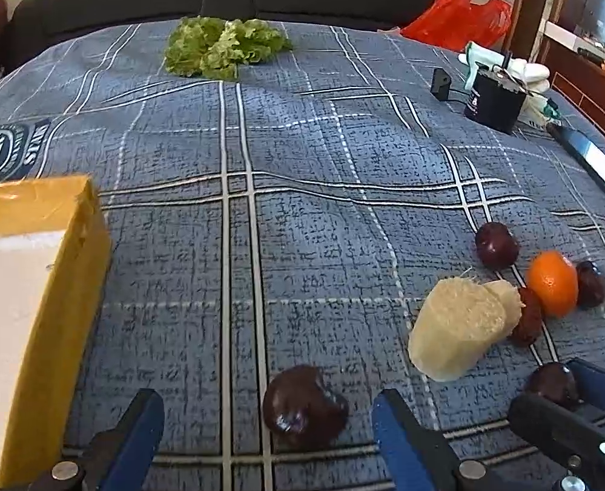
At what distance from the camera does the point at x=341, y=170 appear? I need it in cm. Digits only. 23.8
Give me the depth of the point at x=537, y=32. I need it in cm. Digits only. 109.8
Using depth, how far is the point at x=416, y=461 from the point at x=136, y=155? I need it in cm. Digits only. 23.2
Could you estimate how far the point at x=174, y=153 is from the camera? I need it in cm. Digits only. 22.9
please estimate depth for the point at x=72, y=445
I need it in cm. Digits only. 10.5
